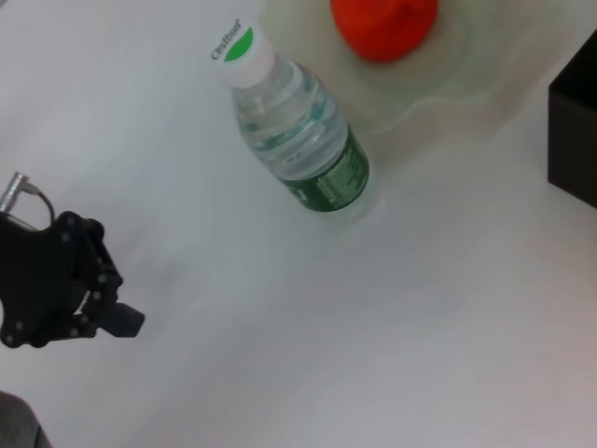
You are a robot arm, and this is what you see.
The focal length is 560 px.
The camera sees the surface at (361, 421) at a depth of 14.4 inches.
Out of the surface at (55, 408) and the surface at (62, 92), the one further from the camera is the surface at (62, 92).
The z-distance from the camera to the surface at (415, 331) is 14.7 inches.
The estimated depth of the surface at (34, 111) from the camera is 23.4 inches.
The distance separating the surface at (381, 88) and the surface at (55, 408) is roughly 14.3 inches.
